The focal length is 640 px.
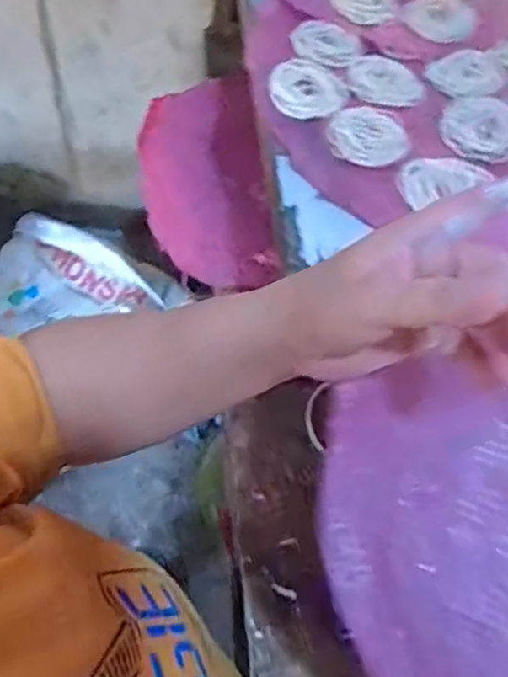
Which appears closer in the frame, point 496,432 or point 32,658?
point 32,658

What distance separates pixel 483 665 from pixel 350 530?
0.266ft

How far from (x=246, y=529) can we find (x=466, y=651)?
1.047 ft

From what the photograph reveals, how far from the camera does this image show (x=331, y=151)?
1.785 ft

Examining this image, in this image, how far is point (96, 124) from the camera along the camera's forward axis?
1.286m

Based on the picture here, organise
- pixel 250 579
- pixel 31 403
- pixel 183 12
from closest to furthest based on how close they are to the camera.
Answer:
1. pixel 31 403
2. pixel 250 579
3. pixel 183 12

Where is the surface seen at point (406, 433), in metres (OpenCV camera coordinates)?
(0.084, 0.048, 0.393)

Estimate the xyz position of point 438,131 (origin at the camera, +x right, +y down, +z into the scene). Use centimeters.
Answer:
(16.8, -19.2, 58.0)

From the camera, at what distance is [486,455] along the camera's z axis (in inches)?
14.88

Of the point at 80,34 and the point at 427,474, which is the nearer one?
the point at 427,474

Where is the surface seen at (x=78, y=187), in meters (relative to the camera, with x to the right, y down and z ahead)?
(-0.417, -0.362, 1.460)

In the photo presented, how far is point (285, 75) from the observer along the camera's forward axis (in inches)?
22.79

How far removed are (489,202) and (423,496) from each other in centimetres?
17.3

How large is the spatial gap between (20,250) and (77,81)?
46.2 centimetres

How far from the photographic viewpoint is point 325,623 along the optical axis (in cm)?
62.7

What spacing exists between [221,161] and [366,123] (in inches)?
12.65

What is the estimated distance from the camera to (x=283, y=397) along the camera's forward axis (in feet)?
2.249

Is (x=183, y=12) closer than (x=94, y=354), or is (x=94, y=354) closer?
(x=94, y=354)

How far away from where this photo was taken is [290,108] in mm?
572

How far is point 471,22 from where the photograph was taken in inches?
24.84

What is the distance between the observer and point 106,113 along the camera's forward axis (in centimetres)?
126.1

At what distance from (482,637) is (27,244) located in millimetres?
1334

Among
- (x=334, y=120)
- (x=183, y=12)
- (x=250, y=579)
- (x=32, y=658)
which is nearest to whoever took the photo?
(x=32, y=658)
